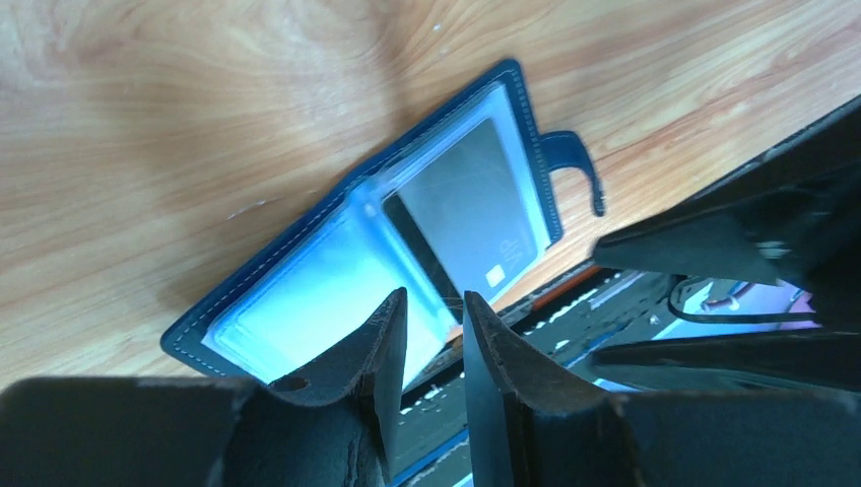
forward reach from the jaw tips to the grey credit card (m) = 0.04
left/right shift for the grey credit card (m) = right: 0.01
